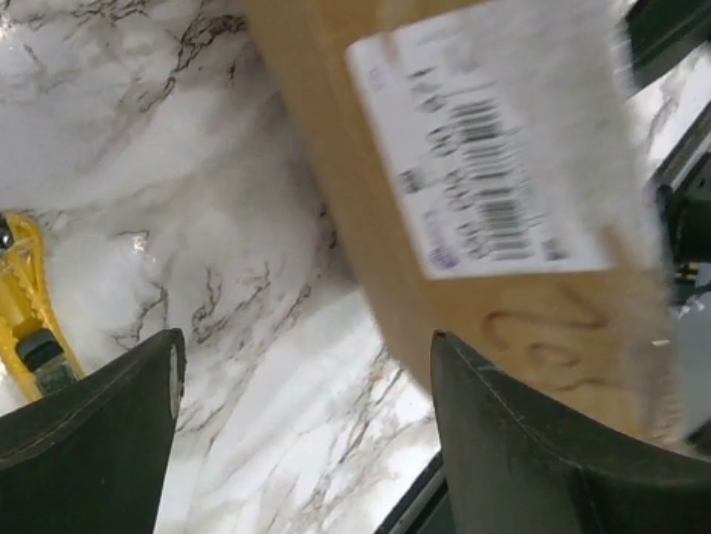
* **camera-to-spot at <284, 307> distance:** 31.3 centimeters
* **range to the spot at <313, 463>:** 34.3 centimeters
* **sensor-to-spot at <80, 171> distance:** 23.5 centimeters
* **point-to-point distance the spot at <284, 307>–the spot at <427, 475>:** 18.5 centimeters
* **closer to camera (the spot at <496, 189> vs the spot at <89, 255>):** the spot at <496, 189>
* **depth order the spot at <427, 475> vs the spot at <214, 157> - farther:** the spot at <427, 475>
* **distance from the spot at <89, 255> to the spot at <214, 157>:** 7.1 centimeters
